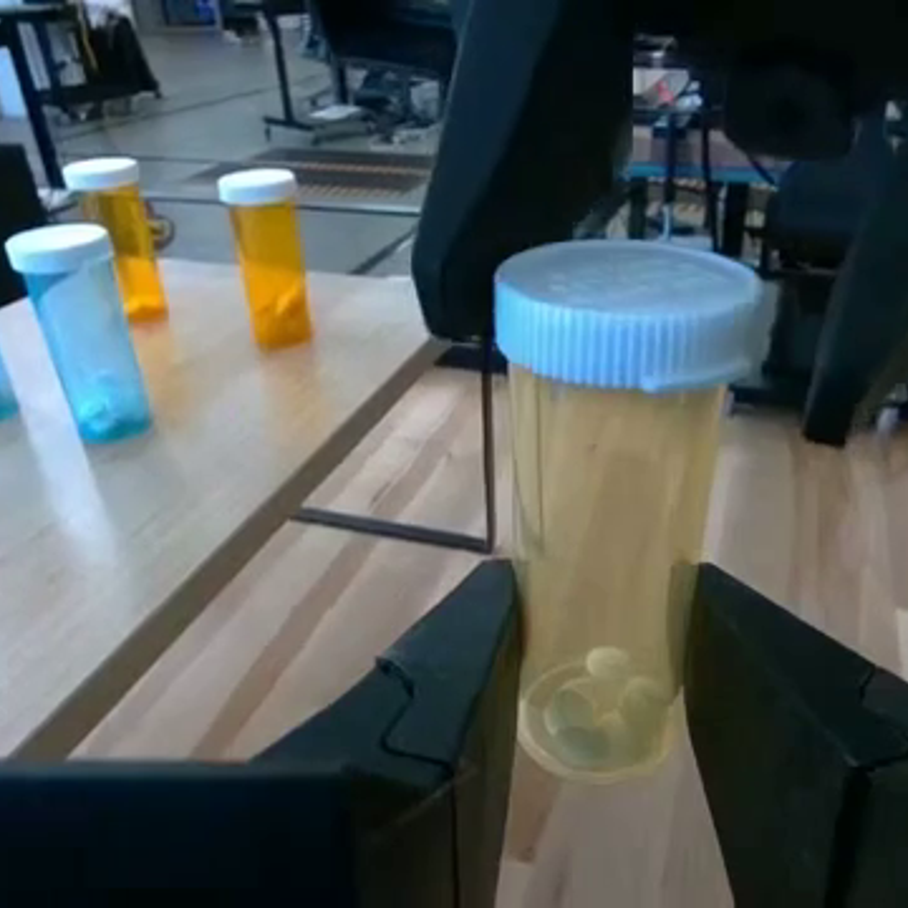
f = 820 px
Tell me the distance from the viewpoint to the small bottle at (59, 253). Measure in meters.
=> 0.23 m
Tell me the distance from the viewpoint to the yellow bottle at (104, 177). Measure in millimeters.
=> 311 mm
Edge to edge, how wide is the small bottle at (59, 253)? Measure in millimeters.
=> 22 mm
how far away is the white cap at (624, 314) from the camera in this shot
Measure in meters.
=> 0.08 m
